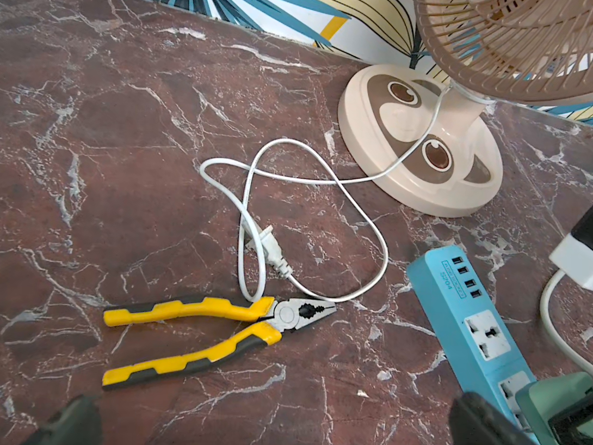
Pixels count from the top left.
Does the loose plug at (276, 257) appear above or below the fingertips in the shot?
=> Above.
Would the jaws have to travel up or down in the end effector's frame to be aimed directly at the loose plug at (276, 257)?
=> down
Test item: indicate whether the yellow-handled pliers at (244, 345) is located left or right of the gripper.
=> left
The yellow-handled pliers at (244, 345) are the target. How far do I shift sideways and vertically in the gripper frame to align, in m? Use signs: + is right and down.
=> -0.022, 0.120
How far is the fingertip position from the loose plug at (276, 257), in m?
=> 0.216
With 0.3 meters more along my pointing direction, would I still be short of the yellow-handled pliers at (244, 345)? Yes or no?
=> No.
